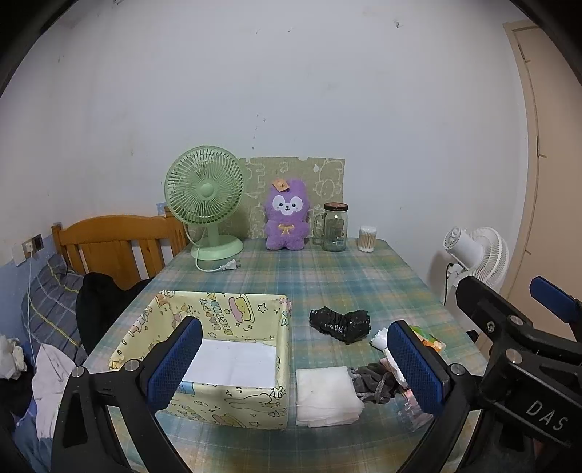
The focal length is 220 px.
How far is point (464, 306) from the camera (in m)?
0.089
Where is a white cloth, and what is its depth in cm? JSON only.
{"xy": [328, 400], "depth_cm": 21.6}
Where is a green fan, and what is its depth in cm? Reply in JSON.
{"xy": [204, 184], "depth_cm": 49.7}
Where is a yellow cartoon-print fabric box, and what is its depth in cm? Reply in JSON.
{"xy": [235, 317], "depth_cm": 30.5}
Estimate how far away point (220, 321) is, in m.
0.307
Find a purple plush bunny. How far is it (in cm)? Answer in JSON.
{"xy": [287, 207], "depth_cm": 66.1}
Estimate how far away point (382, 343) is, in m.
0.314
